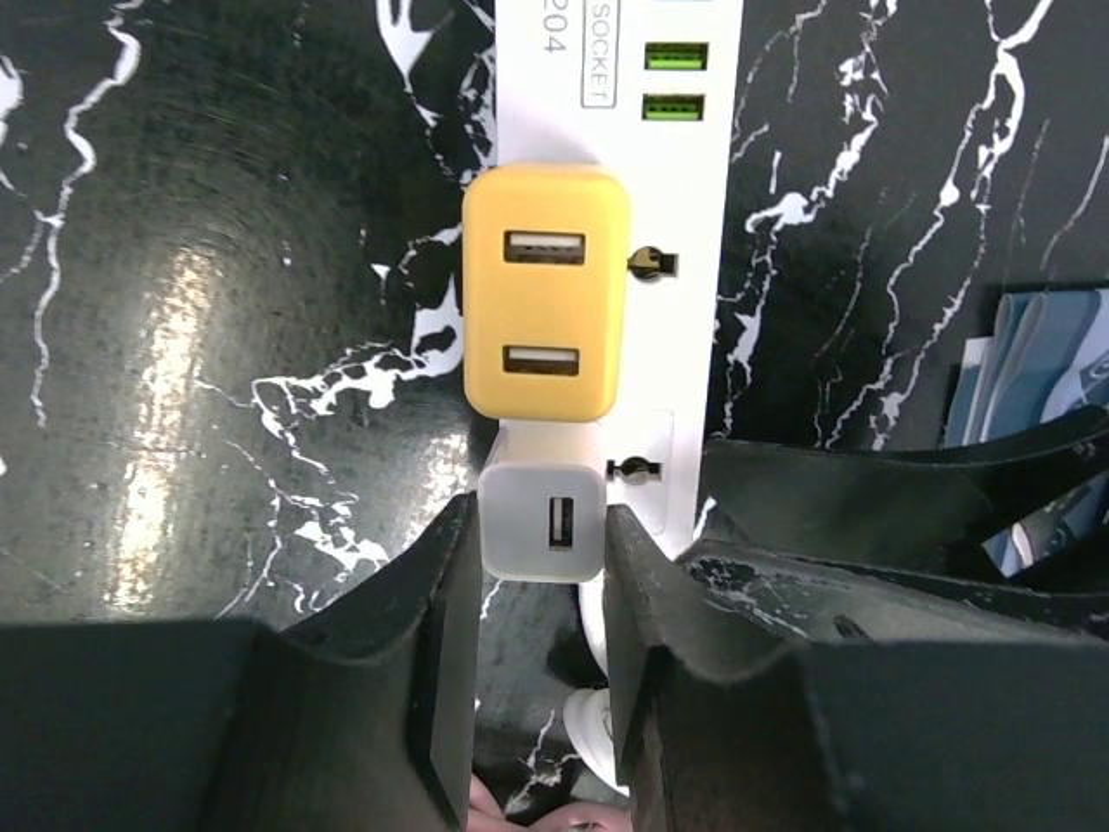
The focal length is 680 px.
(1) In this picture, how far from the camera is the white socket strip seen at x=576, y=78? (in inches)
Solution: I'd estimate 5.3in.
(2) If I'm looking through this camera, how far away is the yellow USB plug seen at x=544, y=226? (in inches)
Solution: Estimated at 4.7in.
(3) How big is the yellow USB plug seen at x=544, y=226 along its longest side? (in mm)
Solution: Roughly 46mm.
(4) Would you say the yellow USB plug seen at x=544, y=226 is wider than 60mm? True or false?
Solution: false
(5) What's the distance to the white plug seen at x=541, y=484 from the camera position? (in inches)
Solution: Somewhere near 5.5in.
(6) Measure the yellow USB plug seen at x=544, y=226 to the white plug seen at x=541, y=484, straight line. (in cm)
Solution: 5.1cm
